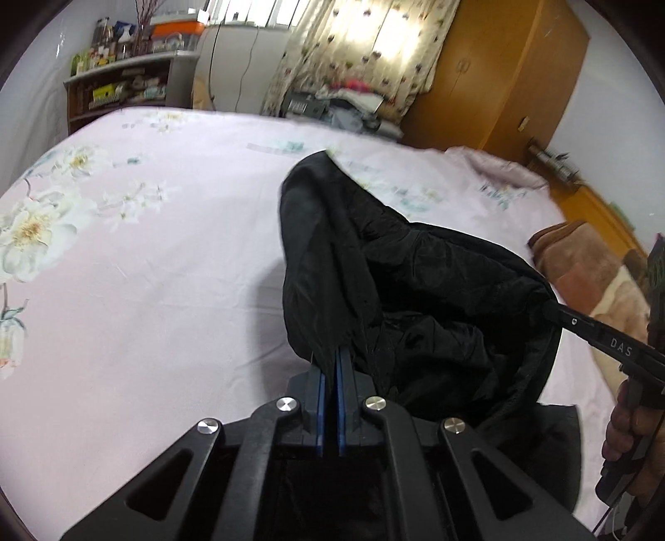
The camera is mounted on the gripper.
is the camera less than 16in away from the spot at pixel (194, 417)
[A] No
[B] Yes
B
Which lies at a shorter distance from the camera: the spot at pixel (296, 210) or the spot at pixel (449, 334)?
[A] the spot at pixel (296, 210)
[B] the spot at pixel (449, 334)
A
Estimate how far from the lens the spot at pixel (125, 345) is.
[A] 6.5in
[B] 3.7in
[C] 11.6in
A
I want to know how far the spot at pixel (194, 417) is from the spot at pixel (168, 415).
[A] 3.9in
[B] 2.3in
[C] 1.4in
[D] 0.8in
D
Not the pixel distance, the real one: how far is the spot at pixel (125, 345) from the spot at pixel (449, 334)?
[A] 5.4in
[B] 11.1in
[C] 22.7in
B
What distance separates the spot at pixel (296, 210) from the spot at pixel (417, 355)?
[A] 3.4in
[B] 5.6in
B
what depth is the spot at pixel (407, 241) at
[A] 5.9in
[B] 12.3in
[C] 8.5in
[D] 4.1in
C
Depth of the spot at pixel (417, 355) from the viewer?
[A] 7.5in
[B] 15.7in
A
